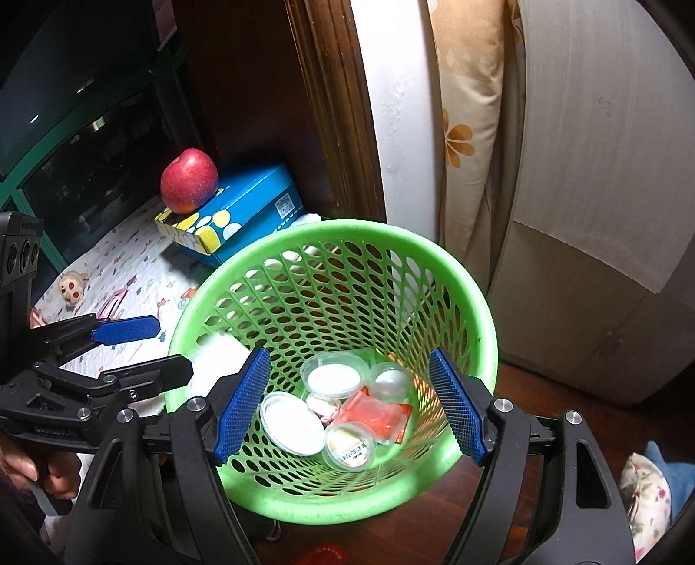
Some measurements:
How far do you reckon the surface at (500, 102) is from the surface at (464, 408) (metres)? Measured in 3D, the distance from the surface at (500, 102) to the surface at (464, 408) is 0.534 metres.
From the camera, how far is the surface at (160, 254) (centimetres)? The camera sees the surface at (160, 254) at a depth of 44.6 centimetres.
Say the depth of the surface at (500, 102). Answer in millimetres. In camera coordinates, the surface at (500, 102) has a depth of 362 millimetres.
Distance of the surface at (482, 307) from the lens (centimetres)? In this image, the depth of the surface at (482, 307) is roughly 17.7 centimetres.
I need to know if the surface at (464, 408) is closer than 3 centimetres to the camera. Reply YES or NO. NO
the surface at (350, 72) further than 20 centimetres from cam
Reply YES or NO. YES
